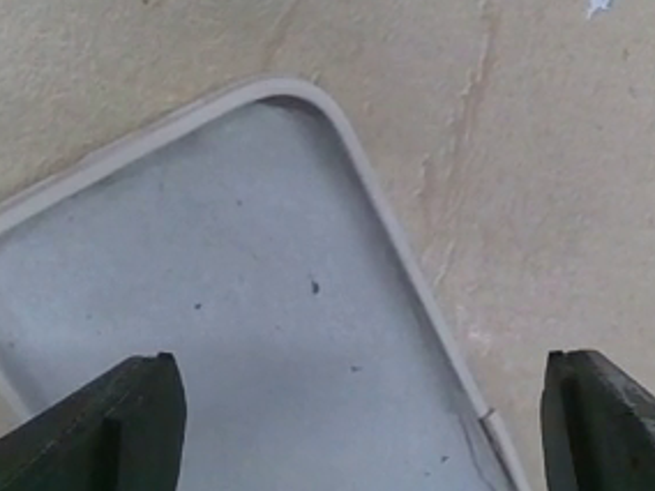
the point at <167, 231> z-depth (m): 0.185
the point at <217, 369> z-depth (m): 0.197
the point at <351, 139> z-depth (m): 0.184
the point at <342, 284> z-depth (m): 0.198
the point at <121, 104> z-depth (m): 0.177
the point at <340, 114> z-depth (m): 0.177
